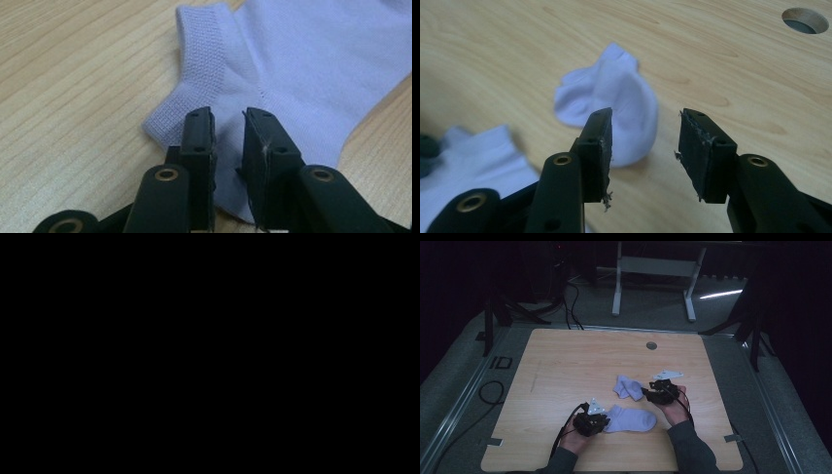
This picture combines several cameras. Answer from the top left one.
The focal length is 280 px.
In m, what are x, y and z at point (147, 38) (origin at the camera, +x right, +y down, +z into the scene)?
(-0.028, -0.038, 0.136)

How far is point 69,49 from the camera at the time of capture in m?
0.129

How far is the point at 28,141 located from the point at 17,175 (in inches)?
0.55

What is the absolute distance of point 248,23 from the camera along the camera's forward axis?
0.461 feet

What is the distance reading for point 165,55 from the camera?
13.3cm

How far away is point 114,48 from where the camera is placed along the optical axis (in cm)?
13.2

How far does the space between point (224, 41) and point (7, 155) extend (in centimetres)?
9.9

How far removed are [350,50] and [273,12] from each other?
0.043m

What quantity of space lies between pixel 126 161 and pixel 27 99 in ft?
0.168

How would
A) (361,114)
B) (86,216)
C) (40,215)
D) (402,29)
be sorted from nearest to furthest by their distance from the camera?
(86,216)
(40,215)
(361,114)
(402,29)

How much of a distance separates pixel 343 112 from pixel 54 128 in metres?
0.124

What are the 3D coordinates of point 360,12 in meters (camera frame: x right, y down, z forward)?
(0.083, -0.056, 0.151)

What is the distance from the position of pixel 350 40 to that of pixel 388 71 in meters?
0.023

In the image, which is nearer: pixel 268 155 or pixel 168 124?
pixel 268 155

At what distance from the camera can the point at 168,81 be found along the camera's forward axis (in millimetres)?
127

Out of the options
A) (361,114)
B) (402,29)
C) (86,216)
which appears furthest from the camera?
(402,29)

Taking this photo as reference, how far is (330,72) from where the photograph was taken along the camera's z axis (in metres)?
0.132

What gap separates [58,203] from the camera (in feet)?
0.327

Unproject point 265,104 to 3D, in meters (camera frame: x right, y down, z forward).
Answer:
(0.023, -0.005, 0.108)

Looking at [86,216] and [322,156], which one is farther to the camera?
[322,156]

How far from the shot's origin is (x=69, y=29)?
13.4 centimetres

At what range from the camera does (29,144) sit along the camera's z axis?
0.108 meters

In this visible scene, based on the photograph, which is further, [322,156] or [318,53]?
[318,53]
